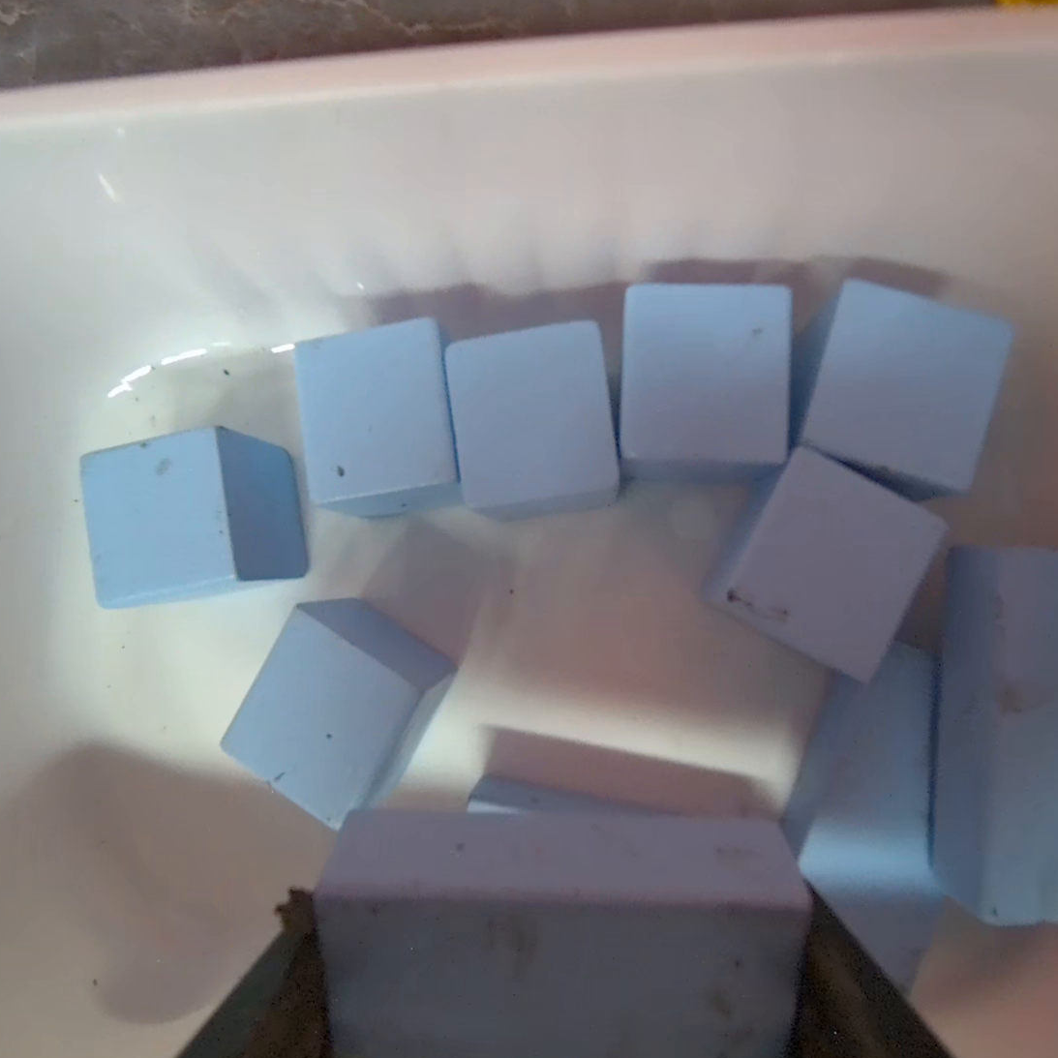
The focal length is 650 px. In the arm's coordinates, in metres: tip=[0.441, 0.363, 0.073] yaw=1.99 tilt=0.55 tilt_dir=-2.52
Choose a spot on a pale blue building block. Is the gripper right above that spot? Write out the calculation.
Pale blue building block: pixel (560, 993)
Going straight down, the gripper lands at: (551, 928)
Gap right in the image ≈ 0.003 m
Gap up in the image ≈ 0.001 m
Image right, in the arm's axes = (cos(yaw), sin(yaw)) = (cos(1.99), sin(1.99)) = (-0.407, 0.913)
Image up, in the arm's axes = (-sin(yaw), cos(yaw)) = (-0.913, -0.407)
Move = gap right × image right + gap up × image up = 0.003 × (-0.407, 0.913) + 0.001 × (-0.913, -0.407) = (-0.002, 0.002) m
Goal = tip + move = (0.441, 0.363) + (-0.002, 0.002) = (0.439, 0.365) m
Length of the move = √((-0.002)² + 0.002²) = 0.003 m
Lined up (within 0.02 m)? 0.003 < 0.02, so yes
